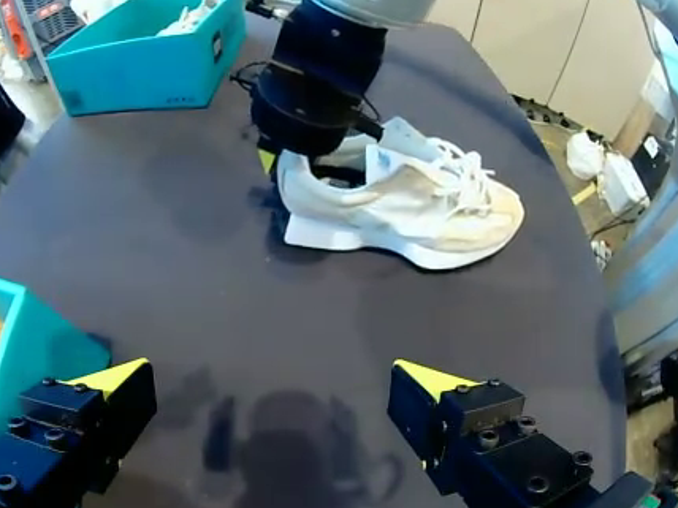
How far back from the lens is the shoe at (404, 193)?
29.7 cm

Compare the point at (533, 390) with the point at (167, 377): which one is closer to the camera?
the point at (167, 377)

Do you think the point at (54, 95) or the point at (251, 48) is closer to the camera?
the point at (251, 48)

How far does the camera sit from the point at (118, 48)?
35.6 cm

Can you tell how far the point at (341, 295) is from the camera?
33.7 cm

Any idea how far the point at (54, 95) is from the shoe at (404, 193)?
301.4 cm

